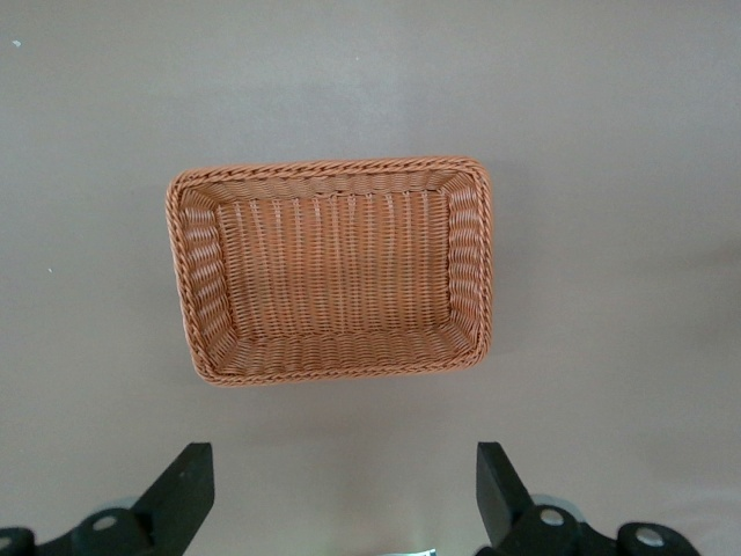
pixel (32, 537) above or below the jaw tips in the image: below
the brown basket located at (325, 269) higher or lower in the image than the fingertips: higher
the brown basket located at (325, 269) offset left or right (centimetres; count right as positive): -4.9
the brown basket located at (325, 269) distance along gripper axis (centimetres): 38.7
